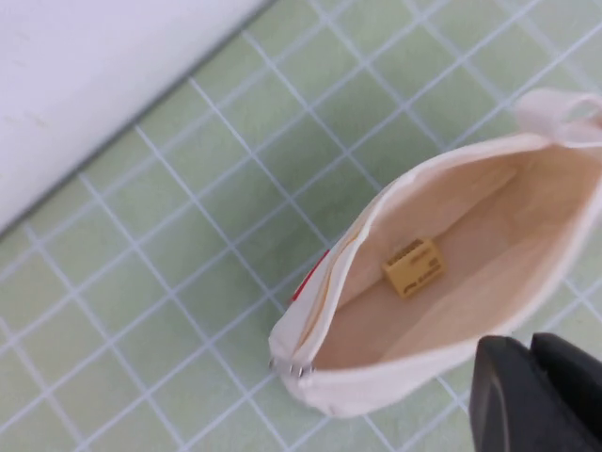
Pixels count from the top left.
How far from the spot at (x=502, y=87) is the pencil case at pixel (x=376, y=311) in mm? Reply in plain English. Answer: The vector from the pencil case at pixel (x=376, y=311) to the spot at (x=502, y=87) has a length of 180 millimetres.
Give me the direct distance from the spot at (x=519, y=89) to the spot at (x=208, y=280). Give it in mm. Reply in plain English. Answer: The straight-line distance between the spot at (x=519, y=89) and the spot at (x=208, y=280) is 251 millimetres.
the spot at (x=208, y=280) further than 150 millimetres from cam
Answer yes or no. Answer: Yes
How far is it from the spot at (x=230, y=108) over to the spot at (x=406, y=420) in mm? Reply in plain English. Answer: Measured in 3D, the distance from the spot at (x=230, y=108) to the spot at (x=406, y=420) is 239 millimetres.
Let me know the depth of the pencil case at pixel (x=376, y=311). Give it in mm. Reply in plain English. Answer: Along the camera's viewing axis, the pencil case at pixel (x=376, y=311) is 368 millimetres out.
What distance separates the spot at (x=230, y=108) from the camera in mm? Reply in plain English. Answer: The spot at (x=230, y=108) sits 403 millimetres from the camera.
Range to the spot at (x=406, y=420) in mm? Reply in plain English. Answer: The spot at (x=406, y=420) has a depth from the camera of 353 millimetres.
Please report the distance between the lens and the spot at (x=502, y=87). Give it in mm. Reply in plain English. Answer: The distance from the camera to the spot at (x=502, y=87) is 398 millimetres.
